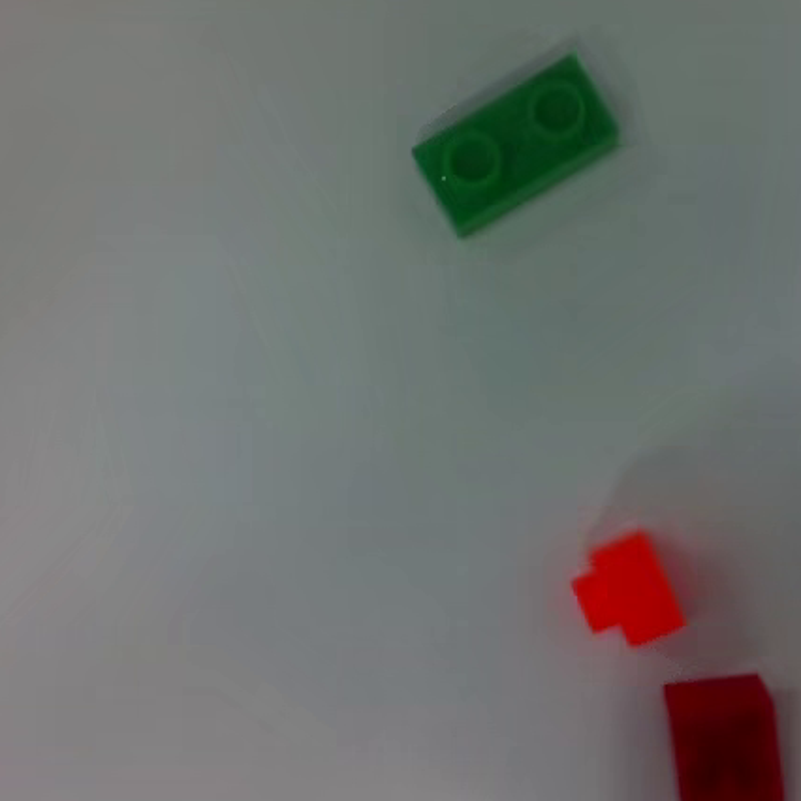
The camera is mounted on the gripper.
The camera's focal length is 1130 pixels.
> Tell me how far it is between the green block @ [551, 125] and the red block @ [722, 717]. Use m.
It's about 0.103 m.
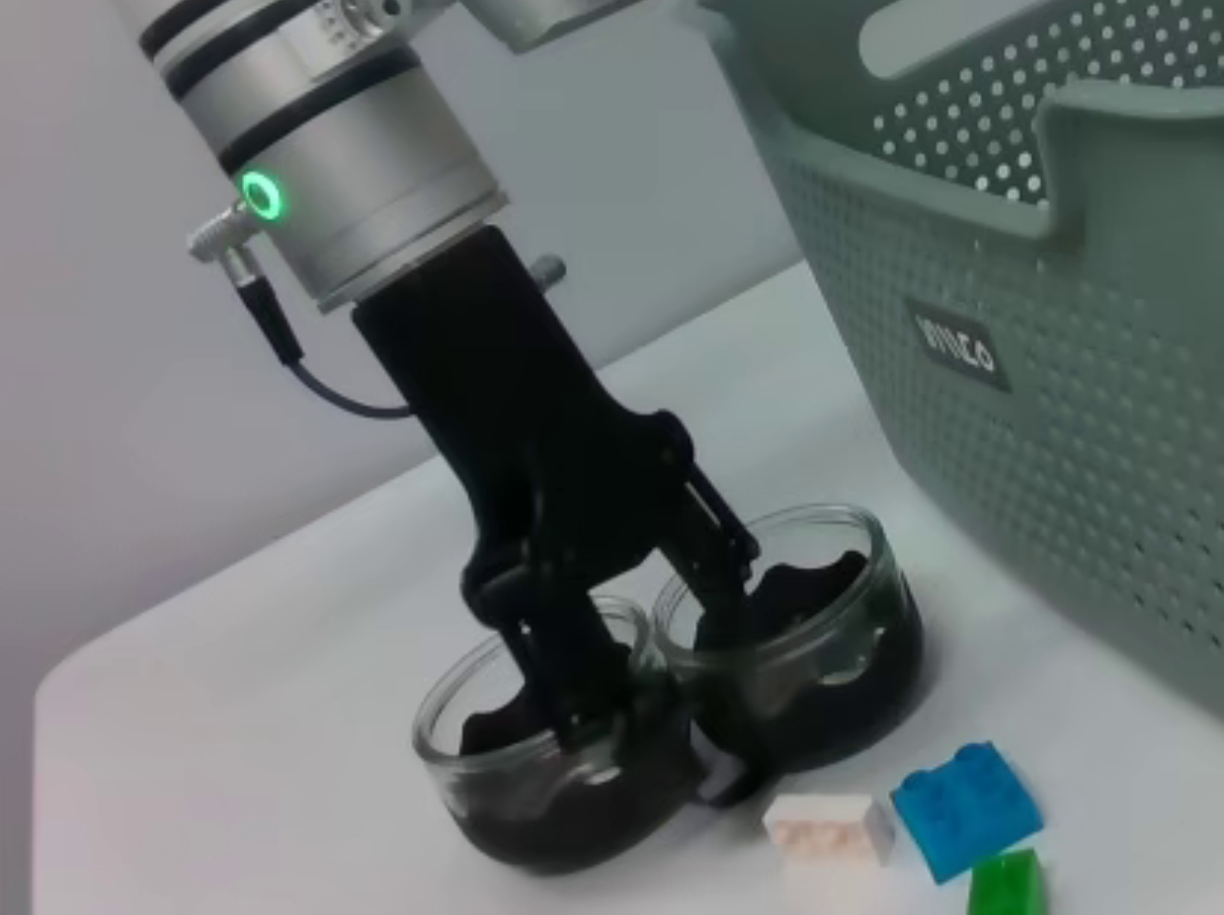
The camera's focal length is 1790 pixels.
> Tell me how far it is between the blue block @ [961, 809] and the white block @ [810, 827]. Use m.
It's about 0.044 m.
